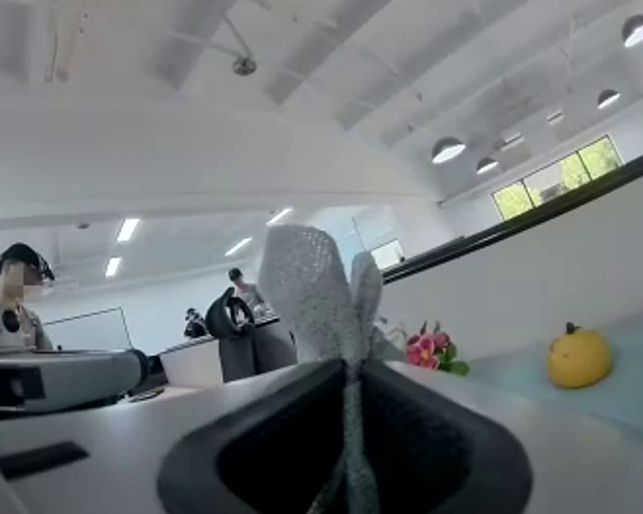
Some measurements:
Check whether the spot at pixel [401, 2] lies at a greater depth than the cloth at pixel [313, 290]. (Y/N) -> Y
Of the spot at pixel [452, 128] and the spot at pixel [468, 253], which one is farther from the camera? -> The spot at pixel [452, 128]
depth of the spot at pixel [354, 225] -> Approx. 19.1 ft
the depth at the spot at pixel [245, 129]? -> Approx. 11.1 ft
